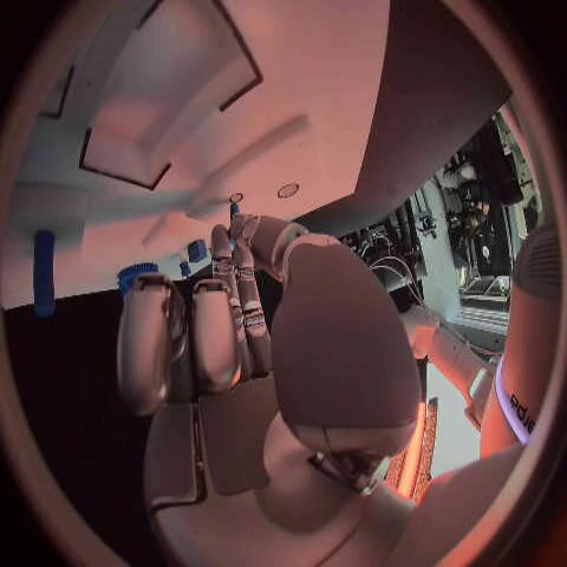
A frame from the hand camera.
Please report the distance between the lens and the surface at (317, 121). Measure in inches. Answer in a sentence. The depth is 3 inches.
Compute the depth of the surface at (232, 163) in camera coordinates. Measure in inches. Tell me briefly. Estimated at 4 inches.
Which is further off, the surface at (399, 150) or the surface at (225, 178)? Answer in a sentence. The surface at (399, 150) lies farther out.
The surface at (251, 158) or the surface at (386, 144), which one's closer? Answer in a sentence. The surface at (251, 158) is closest.
